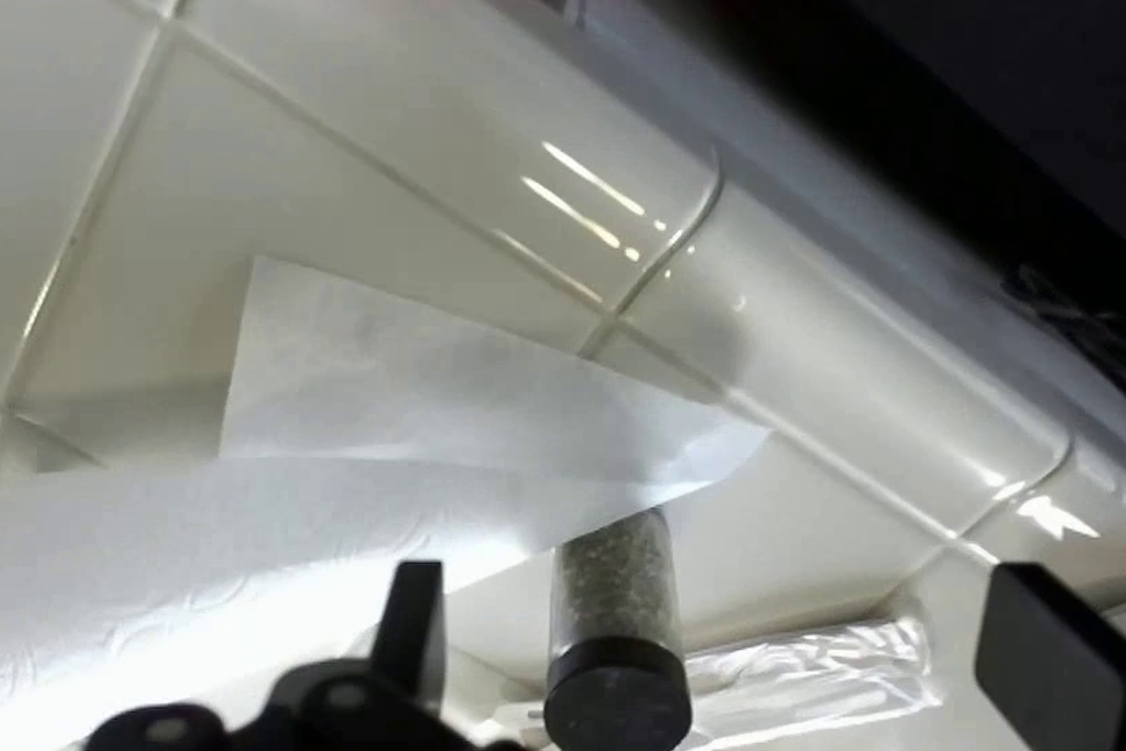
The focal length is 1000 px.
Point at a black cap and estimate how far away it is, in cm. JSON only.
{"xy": [617, 710], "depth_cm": 29.5}
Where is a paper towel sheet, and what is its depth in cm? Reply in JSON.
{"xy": [429, 440], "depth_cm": 35.0}
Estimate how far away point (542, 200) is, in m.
0.30
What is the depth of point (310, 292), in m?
0.32
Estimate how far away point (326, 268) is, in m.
0.32
